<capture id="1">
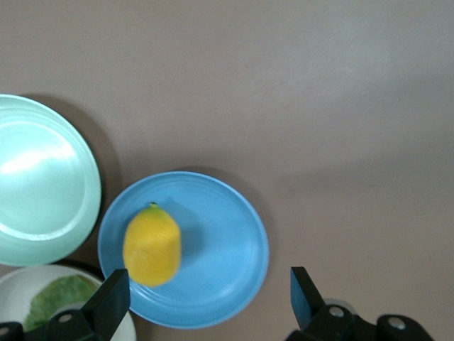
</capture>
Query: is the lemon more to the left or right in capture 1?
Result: left
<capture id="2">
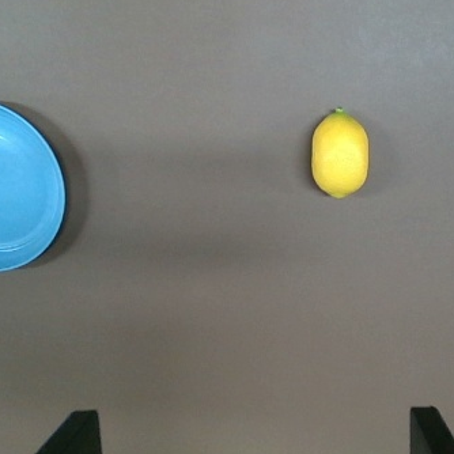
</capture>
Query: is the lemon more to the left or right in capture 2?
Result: right
